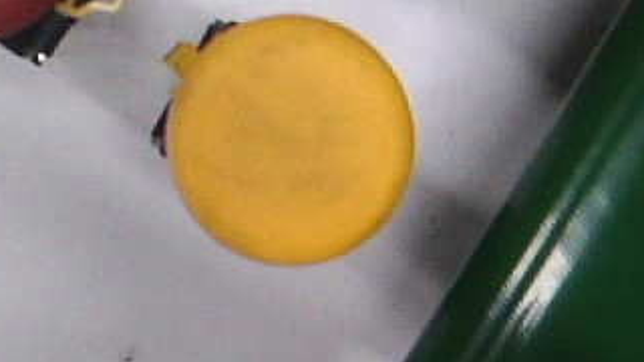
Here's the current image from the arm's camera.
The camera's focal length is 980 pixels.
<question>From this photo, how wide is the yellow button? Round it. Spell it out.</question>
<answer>four centimetres</answer>
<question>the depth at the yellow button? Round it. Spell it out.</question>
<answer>fifteen centimetres</answer>
